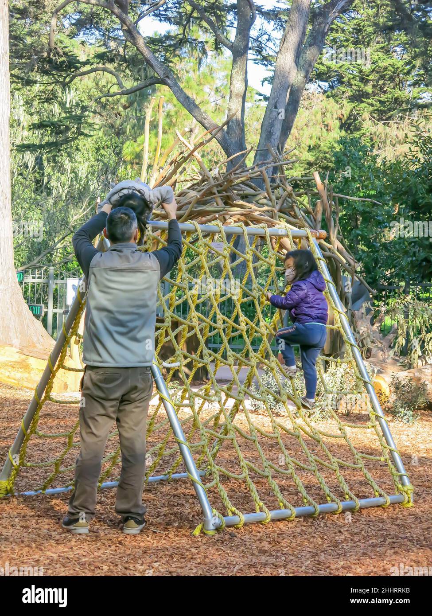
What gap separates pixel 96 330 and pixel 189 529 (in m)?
1.22

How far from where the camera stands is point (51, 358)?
13.1 feet

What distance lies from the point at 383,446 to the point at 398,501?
37cm

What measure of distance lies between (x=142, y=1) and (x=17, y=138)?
4.79m

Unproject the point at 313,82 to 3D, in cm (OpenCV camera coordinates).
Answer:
(364, -837, 2584)

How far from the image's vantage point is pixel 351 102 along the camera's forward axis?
24906 millimetres

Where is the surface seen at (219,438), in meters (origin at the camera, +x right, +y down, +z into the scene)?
(0.02, 0.78, 4.20)

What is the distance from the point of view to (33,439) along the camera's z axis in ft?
20.1

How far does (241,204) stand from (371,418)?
4040 millimetres

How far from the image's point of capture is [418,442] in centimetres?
684

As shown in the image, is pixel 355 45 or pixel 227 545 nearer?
pixel 227 545

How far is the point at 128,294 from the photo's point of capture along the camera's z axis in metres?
3.49

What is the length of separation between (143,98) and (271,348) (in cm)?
1424

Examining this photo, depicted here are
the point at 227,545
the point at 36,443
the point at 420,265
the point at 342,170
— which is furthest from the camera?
the point at 342,170

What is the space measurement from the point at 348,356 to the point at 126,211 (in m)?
2.07

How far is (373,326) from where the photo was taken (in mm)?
9508

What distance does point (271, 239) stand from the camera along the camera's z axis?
309 inches

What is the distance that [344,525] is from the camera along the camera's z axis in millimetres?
4059

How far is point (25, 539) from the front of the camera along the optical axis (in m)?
3.47

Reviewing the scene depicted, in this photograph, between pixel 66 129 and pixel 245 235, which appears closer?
pixel 245 235

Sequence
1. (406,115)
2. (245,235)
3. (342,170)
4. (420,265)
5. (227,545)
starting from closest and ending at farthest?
(227,545)
(245,235)
(420,265)
(342,170)
(406,115)

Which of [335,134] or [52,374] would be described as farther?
[335,134]

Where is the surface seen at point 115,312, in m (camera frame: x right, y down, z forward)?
(-0.50, 0.02, 3.48)
